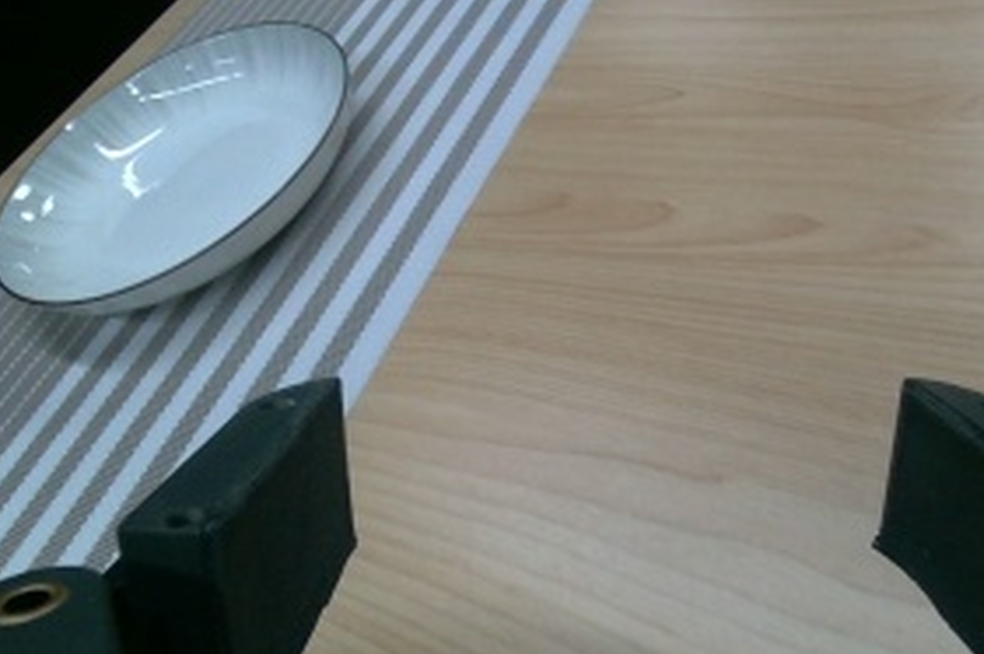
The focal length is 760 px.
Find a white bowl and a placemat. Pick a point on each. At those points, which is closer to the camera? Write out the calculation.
White bowl: pixel (173, 176), depth ≈ 38.2 cm
Placemat: pixel (19, 414), depth ≈ 31.3 cm
Compare the depths: 31.3 < 38.2
Closer to the camera: placemat
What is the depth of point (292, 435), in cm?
8.2
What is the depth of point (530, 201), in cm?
29.2
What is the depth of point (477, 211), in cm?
29.7
